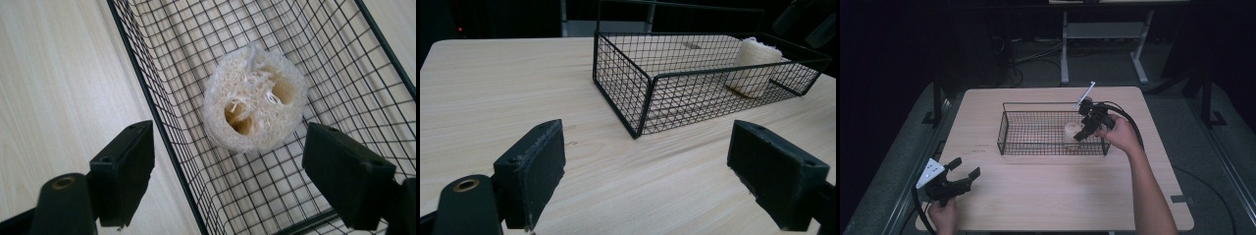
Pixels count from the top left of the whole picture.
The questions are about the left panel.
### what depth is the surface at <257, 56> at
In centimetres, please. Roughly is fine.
Looks like 12 centimetres.

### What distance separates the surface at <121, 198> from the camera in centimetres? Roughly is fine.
7 centimetres from the camera.

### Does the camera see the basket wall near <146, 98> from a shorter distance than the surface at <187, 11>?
Yes

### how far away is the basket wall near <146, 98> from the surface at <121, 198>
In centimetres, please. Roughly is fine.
7 centimetres or so.

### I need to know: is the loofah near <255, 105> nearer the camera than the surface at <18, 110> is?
Yes

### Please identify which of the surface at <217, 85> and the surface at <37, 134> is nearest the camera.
That would be the surface at <217, 85>.

